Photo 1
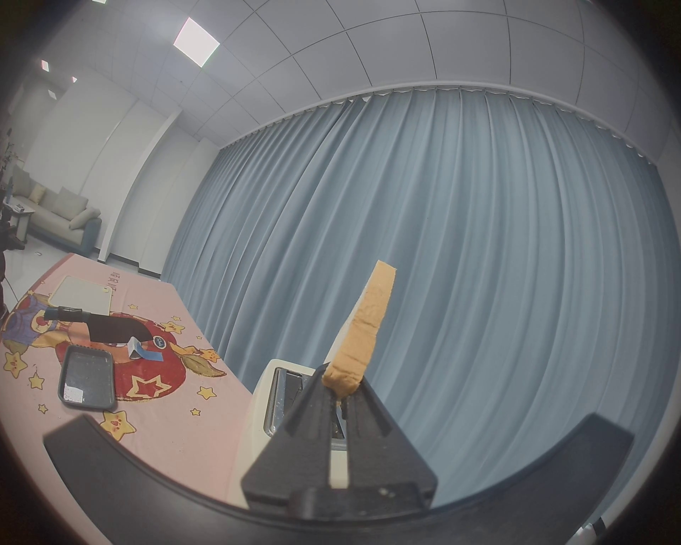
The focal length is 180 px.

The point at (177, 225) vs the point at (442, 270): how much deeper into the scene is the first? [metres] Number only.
2.00

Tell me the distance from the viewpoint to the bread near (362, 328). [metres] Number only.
0.07

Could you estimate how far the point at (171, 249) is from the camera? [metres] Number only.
2.59

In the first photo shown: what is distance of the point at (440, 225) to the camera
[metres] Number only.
0.77

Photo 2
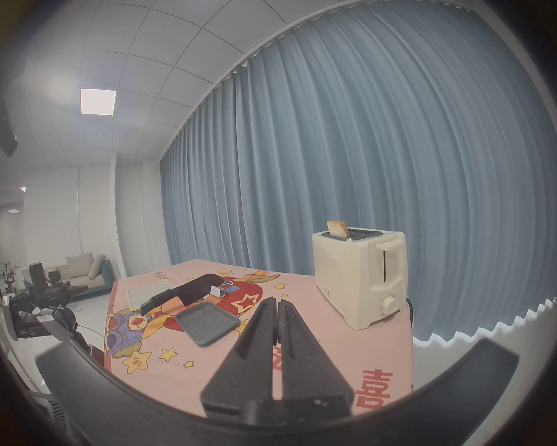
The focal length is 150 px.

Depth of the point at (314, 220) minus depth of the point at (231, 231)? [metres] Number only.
-0.51

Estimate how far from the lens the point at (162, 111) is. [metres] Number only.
1.64

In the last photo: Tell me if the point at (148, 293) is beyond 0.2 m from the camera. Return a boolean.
true

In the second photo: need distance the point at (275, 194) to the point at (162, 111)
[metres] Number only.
2.38

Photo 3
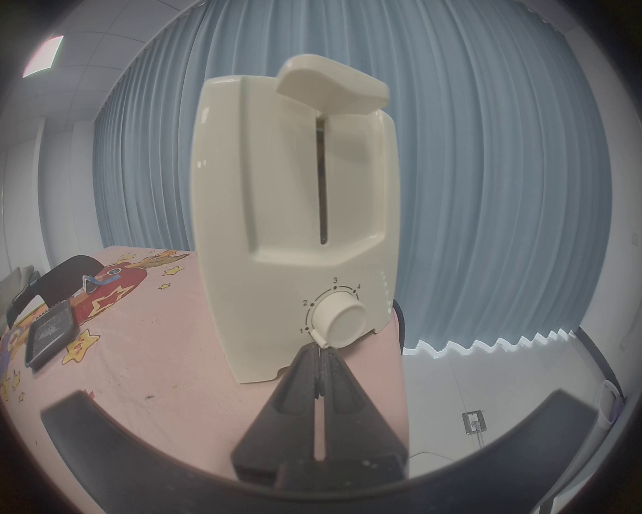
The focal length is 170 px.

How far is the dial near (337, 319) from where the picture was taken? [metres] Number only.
0.08

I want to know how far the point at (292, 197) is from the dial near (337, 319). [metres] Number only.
0.06

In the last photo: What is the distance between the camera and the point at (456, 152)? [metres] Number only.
0.54

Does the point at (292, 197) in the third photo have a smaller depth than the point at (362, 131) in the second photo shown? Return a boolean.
true

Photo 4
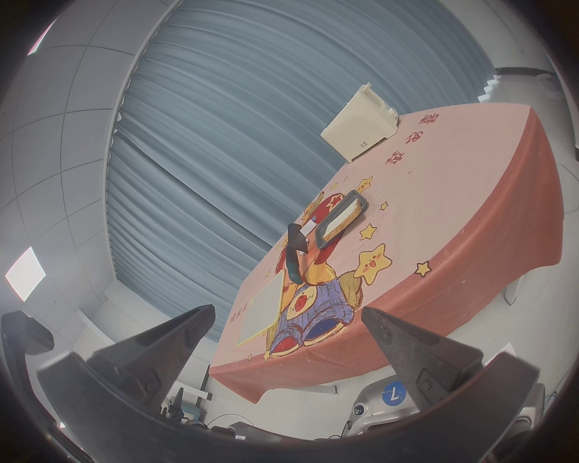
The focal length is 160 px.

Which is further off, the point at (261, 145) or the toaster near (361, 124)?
point at (261, 145)

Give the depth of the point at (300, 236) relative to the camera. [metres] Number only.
0.48

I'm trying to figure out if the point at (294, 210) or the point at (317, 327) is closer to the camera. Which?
point at (317, 327)

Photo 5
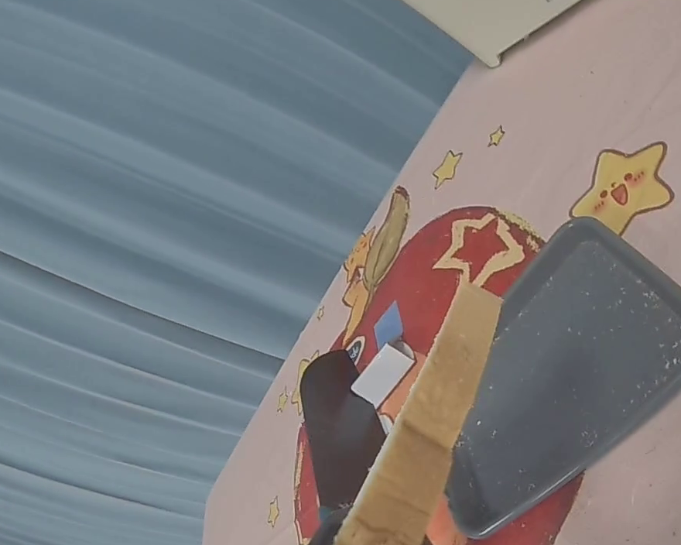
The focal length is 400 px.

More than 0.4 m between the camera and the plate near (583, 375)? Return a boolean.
false

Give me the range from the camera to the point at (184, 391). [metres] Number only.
1.28

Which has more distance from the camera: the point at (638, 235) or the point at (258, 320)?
point at (258, 320)

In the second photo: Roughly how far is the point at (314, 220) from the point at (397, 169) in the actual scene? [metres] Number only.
0.60

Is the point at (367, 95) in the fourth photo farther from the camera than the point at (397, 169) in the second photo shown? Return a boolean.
false

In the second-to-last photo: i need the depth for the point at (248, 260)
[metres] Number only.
1.54

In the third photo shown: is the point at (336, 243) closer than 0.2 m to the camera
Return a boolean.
true

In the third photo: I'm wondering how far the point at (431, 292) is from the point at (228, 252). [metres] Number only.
0.94

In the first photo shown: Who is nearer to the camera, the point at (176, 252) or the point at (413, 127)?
point at (413, 127)

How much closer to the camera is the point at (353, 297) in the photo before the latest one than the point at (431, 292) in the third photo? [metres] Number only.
0.57

